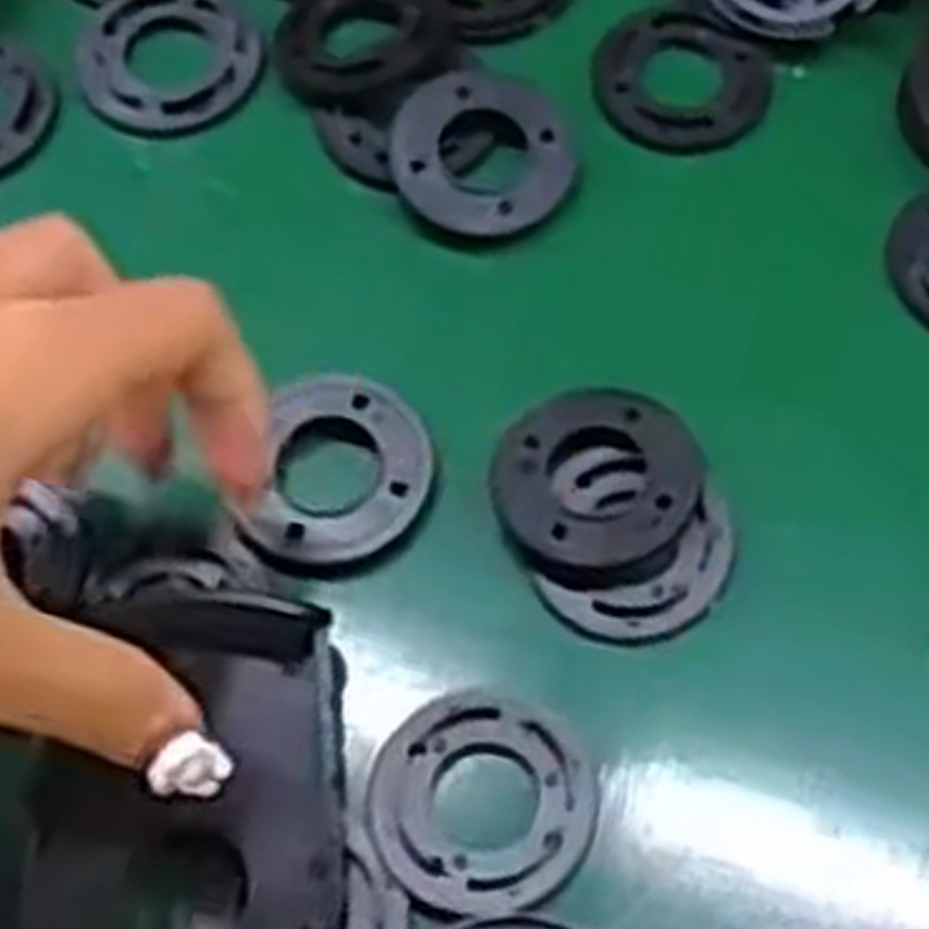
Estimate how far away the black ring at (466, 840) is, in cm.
35.4
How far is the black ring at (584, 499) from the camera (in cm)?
38.9
